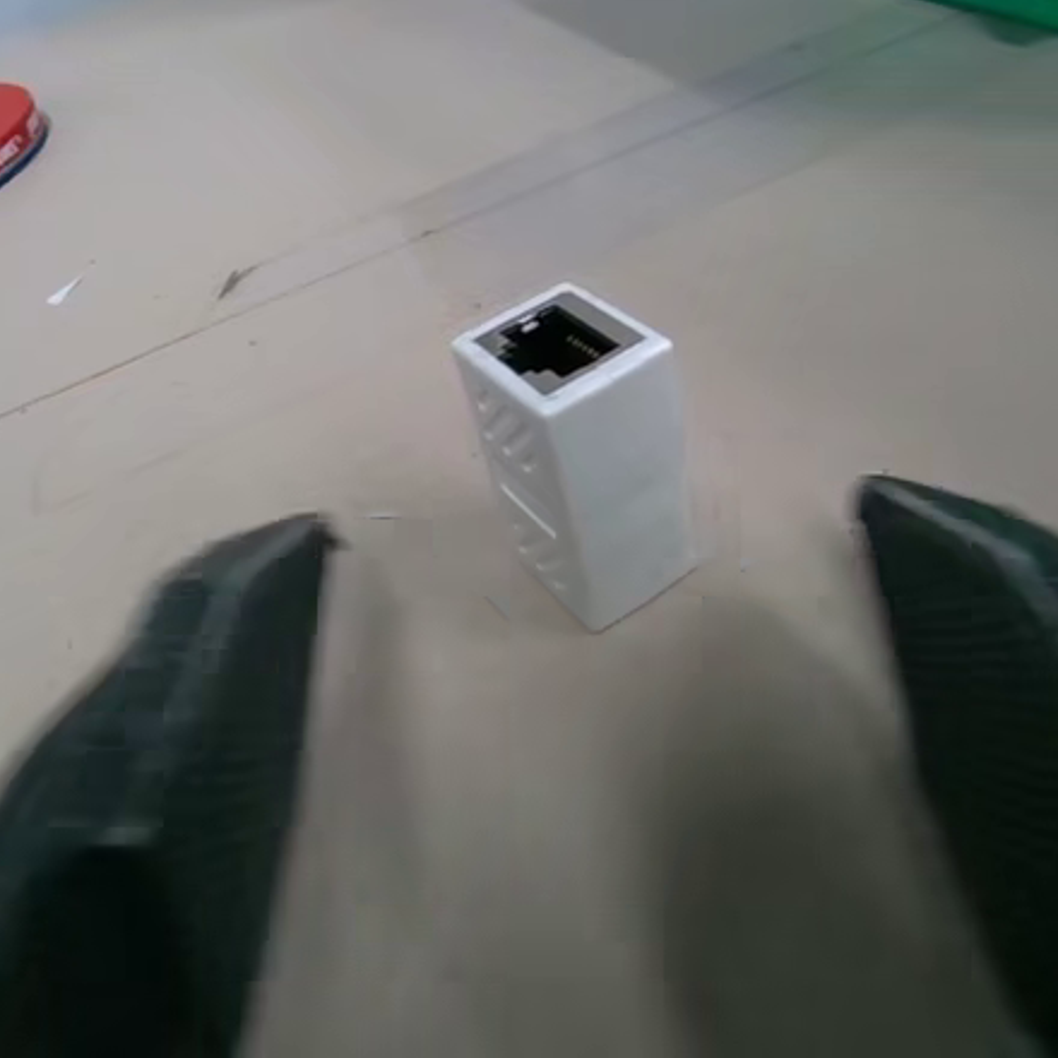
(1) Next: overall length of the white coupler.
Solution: It's about 3.6 centimetres long.
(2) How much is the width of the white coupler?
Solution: That'd be about 2.3 centimetres.
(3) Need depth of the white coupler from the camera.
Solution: That's 9.4 centimetres.
